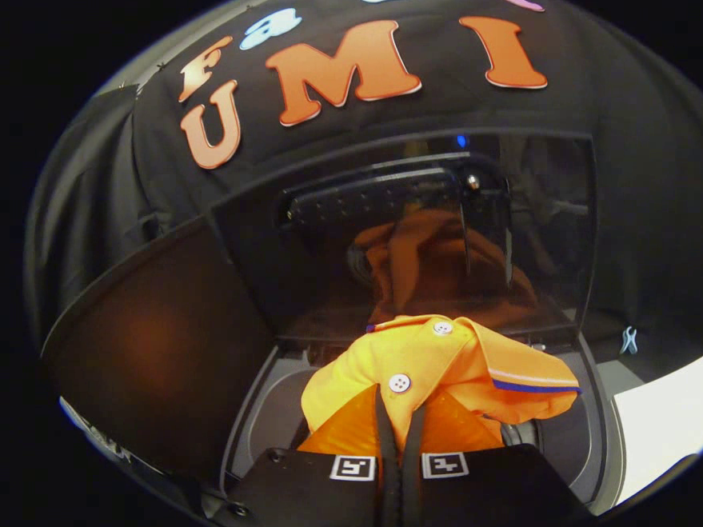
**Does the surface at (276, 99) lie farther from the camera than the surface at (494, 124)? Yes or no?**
Yes

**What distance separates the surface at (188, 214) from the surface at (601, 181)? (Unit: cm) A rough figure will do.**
140

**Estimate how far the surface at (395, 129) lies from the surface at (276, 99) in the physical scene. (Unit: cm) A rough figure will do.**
36

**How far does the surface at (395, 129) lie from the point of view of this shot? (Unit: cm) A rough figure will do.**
53

